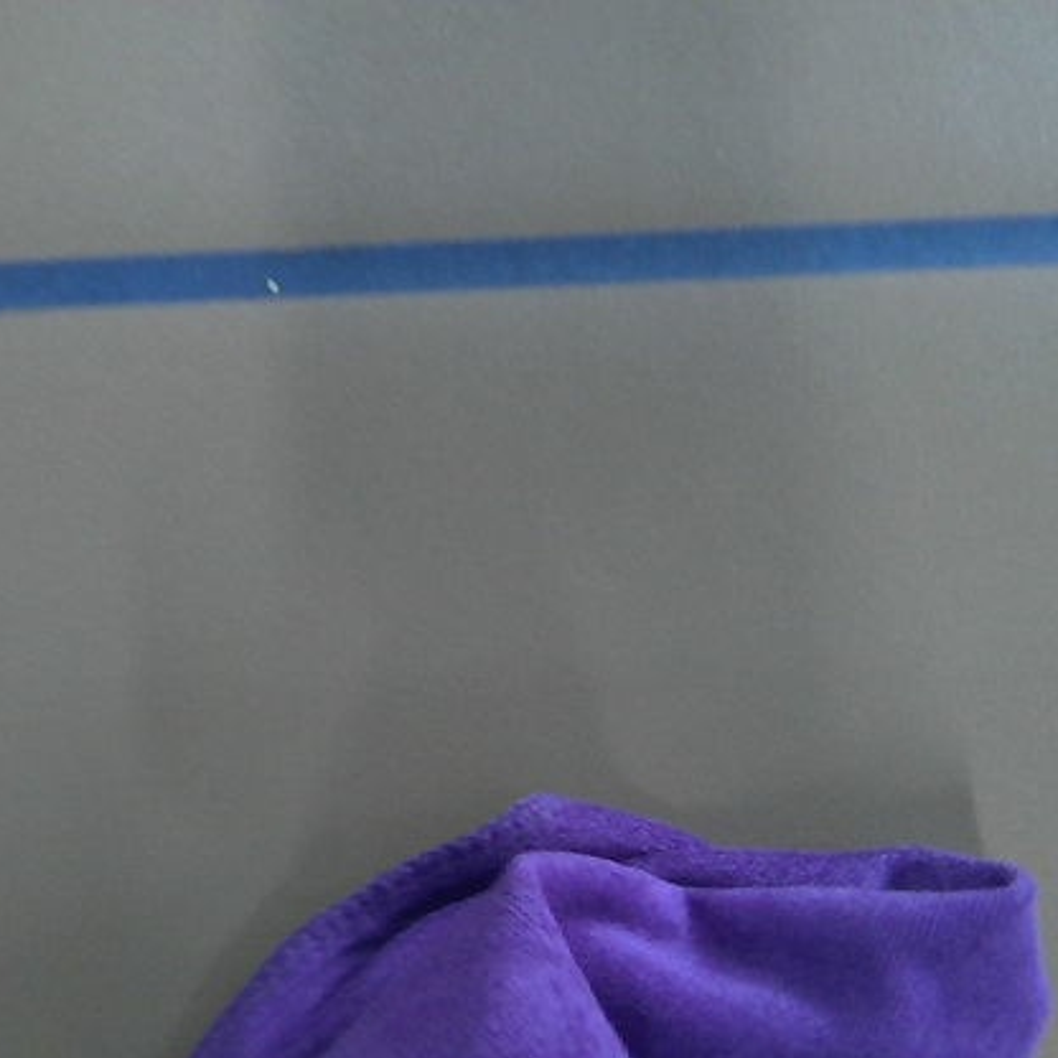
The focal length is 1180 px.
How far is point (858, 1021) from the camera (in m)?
0.204
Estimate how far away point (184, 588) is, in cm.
23.8
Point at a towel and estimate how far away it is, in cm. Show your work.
Pixel: (799, 1023)
Edges: (230, 1007), (1046, 1007)
Size in pixels = 1046 - 230 = 816 px
Actual size ≈ 14.5 cm
Depth = focal length * actual size / size in pixels = 1180 * 14.5 / 816 = 21.0 cm
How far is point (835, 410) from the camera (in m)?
0.237
